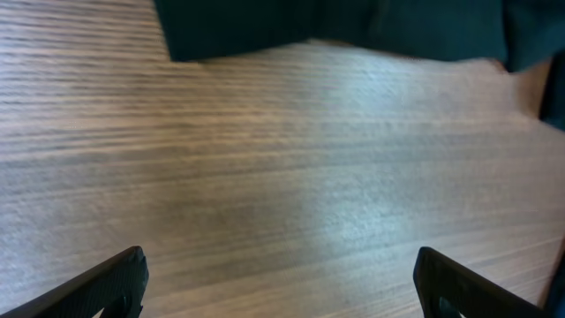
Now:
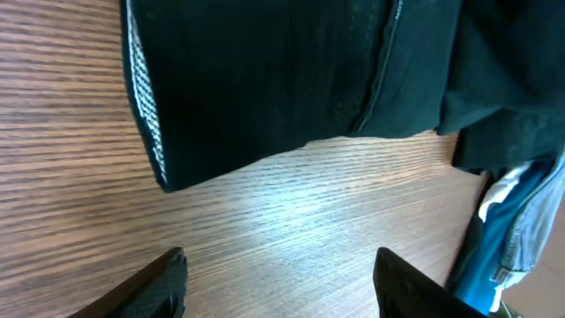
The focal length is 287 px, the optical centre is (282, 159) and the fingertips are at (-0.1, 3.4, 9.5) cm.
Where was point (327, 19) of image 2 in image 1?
out of view
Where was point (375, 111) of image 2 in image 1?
[393, 1]
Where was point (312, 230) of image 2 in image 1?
[348, 166]
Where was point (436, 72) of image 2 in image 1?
out of view
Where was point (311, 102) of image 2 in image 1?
out of view
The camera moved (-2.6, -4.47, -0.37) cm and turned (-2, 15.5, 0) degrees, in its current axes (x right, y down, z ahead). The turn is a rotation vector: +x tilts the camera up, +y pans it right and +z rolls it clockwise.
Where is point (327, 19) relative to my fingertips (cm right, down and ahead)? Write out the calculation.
Same point in image 1: out of view, so can't triangulate
Depth by eye ~ 9.1 cm
Right of the camera = (x - centre x) * depth / focal length = (327 - 282) * 9.1 / 287 = 1.4 cm
Down from the camera = (y - centre y) * depth / focal length = (19 - 159) * 9.1 / 287 = -4.4 cm
From the fingertips = (right, down, depth) - fingertips = (1.4, -4.4, 9.1) - (-0.1, 3.4, 9.5) = (1.5, -7.8, -0.4) cm
If I closed now, would that point be between the fingertips? no
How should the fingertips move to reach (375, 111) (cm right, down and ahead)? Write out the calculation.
Same point in image 1: (393, 1)
Lens distortion: small
Corrected for the turn = (393, 1) rotated by (2, -15.5, 0) degrees = (312, -2)
Disparity in y = -2 - 111 = -113 px
Pixels from centre = -2 - 159 = -161 px
Depth = (focal length * move down - pixels from centre * move ahead) / disparity = (287 * (-4.47) - (-161) * (-0.37)) / (-113) = (-1282.89 - 59.57) / (-113) = -1342.46 / (-113) = 11.9 cm
Right of the camera = (x - centre x) * depth / focal length = (375 - 282) * 11.9 / 287 = 3.9 cm
Down from the camera = (y - centre y) * depth / focal length = (111 - 159) * 11.9 / 287 = -2.0 cm
From the fingertips = (right, down, depth) - fingertips = (3.9, -2.0, 11.9) - (-0.1, 3.4, 9.5) = (4.0, -5.4, 2.4) cm
If I closed now, would that point be between the fingertips? no
